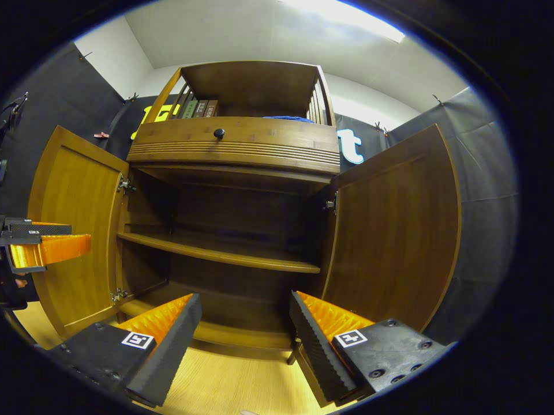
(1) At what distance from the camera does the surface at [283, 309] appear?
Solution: Looks like 59.5 cm.
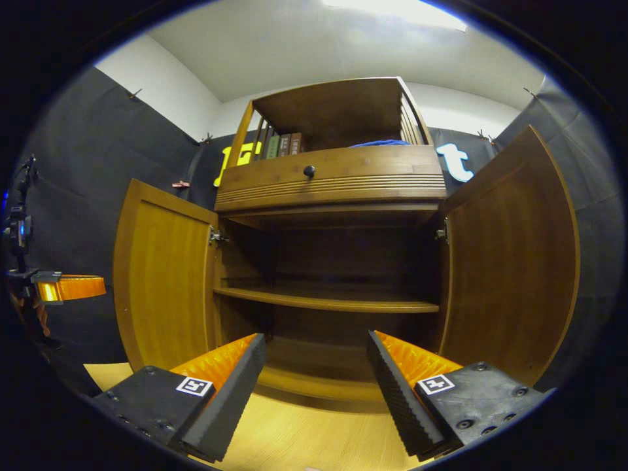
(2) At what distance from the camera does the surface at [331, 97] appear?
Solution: Looks like 63.9 cm.
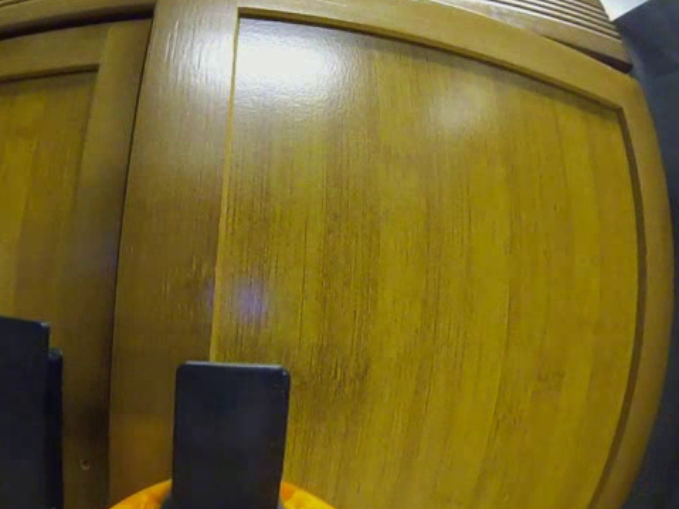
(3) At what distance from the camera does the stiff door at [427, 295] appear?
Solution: Looks like 17.2 cm.
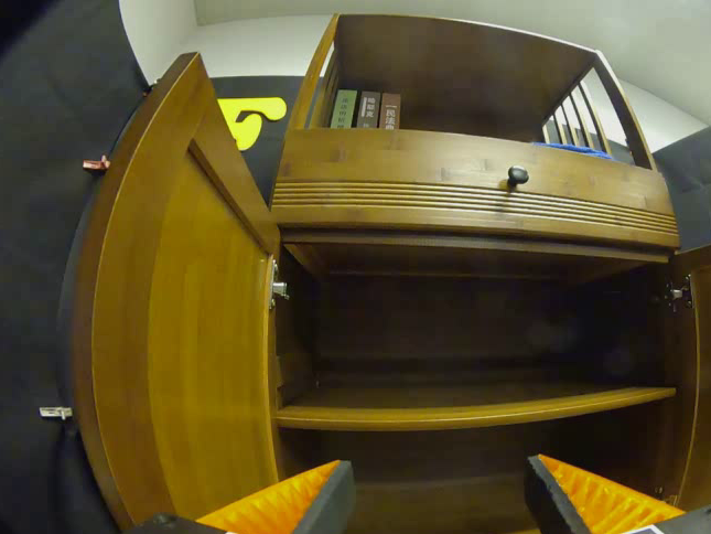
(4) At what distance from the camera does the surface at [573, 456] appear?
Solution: Looks like 54.1 cm.
